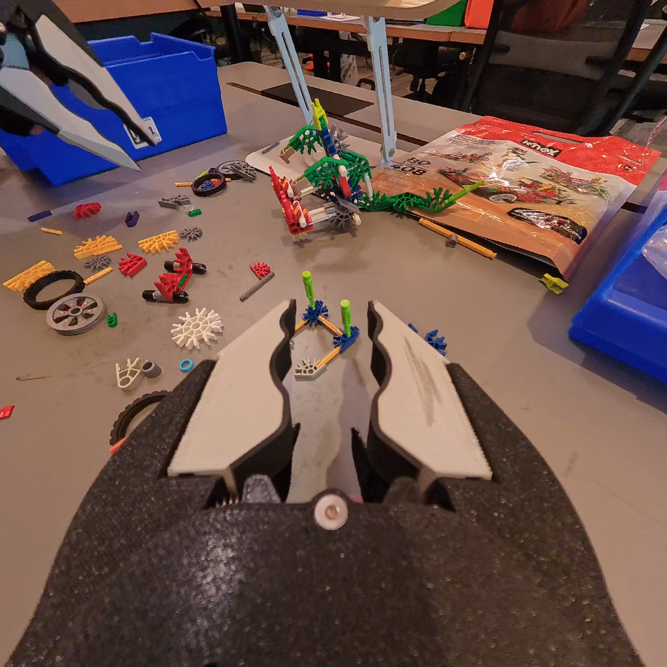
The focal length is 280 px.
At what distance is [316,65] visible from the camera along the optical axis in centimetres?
227.5

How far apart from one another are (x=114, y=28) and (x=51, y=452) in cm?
92.6

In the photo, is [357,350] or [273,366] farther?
[357,350]

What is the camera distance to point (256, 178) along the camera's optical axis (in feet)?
1.241

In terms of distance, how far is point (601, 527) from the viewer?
141 mm

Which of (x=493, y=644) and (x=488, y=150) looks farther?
(x=488, y=150)

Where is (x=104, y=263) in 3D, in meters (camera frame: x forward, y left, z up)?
(0.273, 0.223, 0.068)

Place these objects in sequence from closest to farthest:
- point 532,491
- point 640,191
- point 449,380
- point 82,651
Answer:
point 82,651 → point 532,491 → point 449,380 → point 640,191

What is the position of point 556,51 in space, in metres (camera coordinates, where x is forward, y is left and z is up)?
(0.928, -0.739, 0.935)

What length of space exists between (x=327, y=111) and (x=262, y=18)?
2.373 metres

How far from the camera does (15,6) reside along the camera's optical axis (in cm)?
21.2

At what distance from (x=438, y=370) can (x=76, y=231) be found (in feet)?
1.339

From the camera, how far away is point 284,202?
24.9cm

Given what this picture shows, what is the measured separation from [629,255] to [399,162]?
0.974 ft

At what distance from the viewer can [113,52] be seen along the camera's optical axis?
465 millimetres

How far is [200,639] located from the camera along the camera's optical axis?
0.038 meters

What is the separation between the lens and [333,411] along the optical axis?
0.182 m
